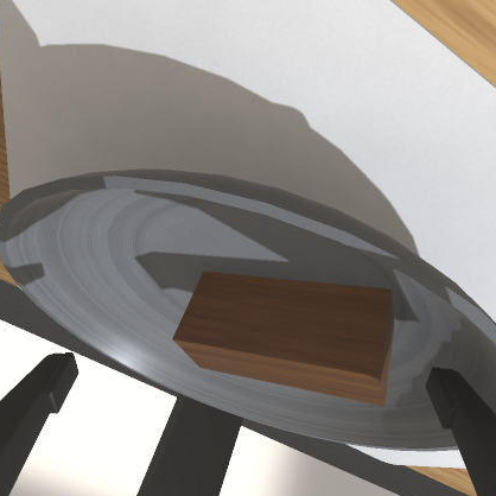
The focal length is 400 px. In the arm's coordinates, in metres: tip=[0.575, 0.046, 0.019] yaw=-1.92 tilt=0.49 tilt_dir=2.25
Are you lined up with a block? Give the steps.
Block: at (292, 334)
Spot straight below the gripper: (256, 356)
Error right in the picture ≈ 0.009 m
Error up in the picture ≈ 0.005 m
Picture right, in the arm's axes = (cos(yaw), sin(yaw)) = (cos(-1.92), sin(-1.92)) = (-0.342, -0.940)
Picture up, in the arm's axes = (-sin(yaw), cos(yaw)) = (0.940, -0.342)
Move = error right × picture right + error up × picture up = 0.009 × (-0.342, -0.940) + 0.005 × (0.940, -0.342) = (0.002, -0.010) m
Target = tip + move = (0.575, 0.046) + (0.002, -0.010) = (0.577, 0.036) m
Length of the move = √(0.002² + (-0.010)²) = 0.010 m
Lined up (within 0.02 m)? 0.010 < 0.02, so yes
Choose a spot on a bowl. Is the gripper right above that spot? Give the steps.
Bowl: at (160, 253)
Spot straight below the gripper: (256, 356)
Error right in the picture ≈ -0.046 m
Error up in the picture ≈ -0.006 m (measured in the arm's xy plane; from this camera angle, the point appears above the landing spot)
Picture right, in the arm's axes = (cos(yaw), sin(yaw)) = (cos(-1.92), sin(-1.92)) = (-0.342, -0.940)
Picture up, in the arm's axes = (-sin(yaw), cos(yaw)) = (0.940, -0.342)
Move = error right × picture right + error up × picture up = -0.046 × (-0.342, -0.940) + (-0.006) × (0.940, -0.342) = (0.010, 0.045) m
Target = tip + move = (0.575, 0.046) + (0.010, 0.045) = (0.585, 0.091) m
Length of the move = √(0.010² + 0.045²) = 0.046 m
Lined up (within 0.02 m)? 0.046 ≥ 0.02, so no
